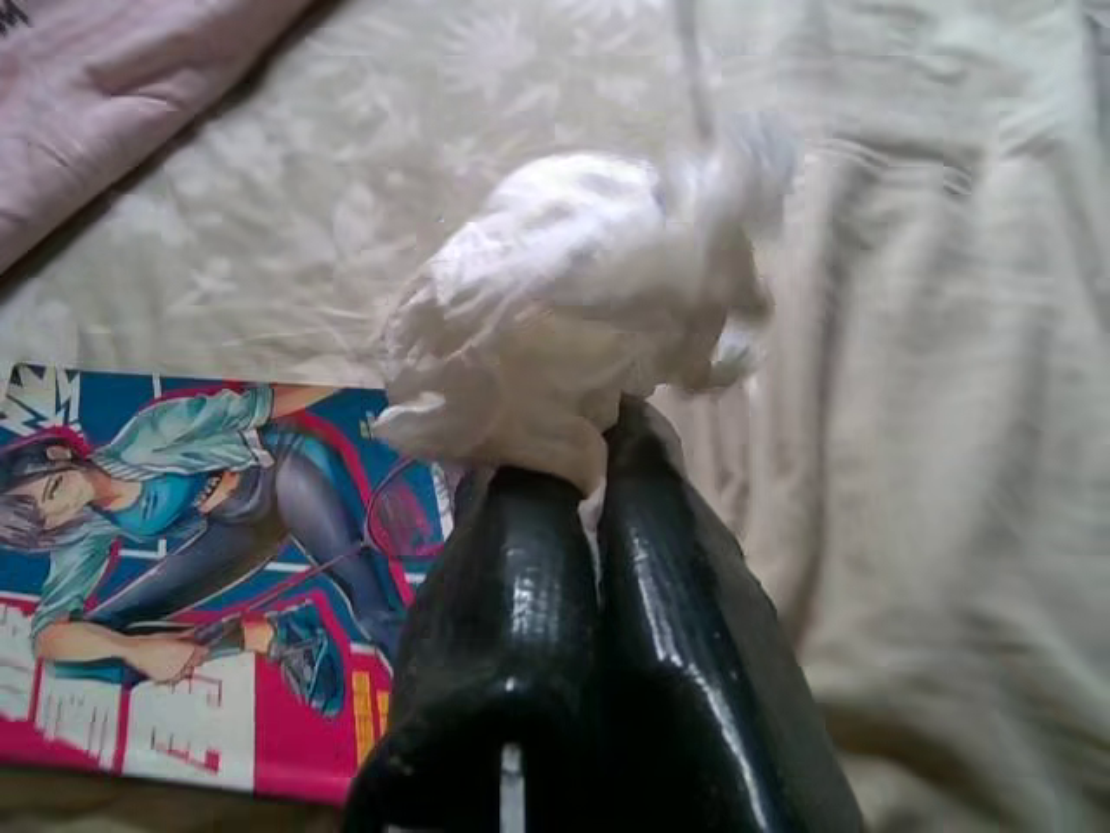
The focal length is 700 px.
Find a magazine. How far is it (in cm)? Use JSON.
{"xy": [217, 550], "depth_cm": 26.1}
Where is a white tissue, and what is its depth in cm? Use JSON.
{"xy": [599, 282], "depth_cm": 6.9}
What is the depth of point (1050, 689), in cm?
23.2
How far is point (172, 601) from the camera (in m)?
0.25
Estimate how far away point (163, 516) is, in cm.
27.0
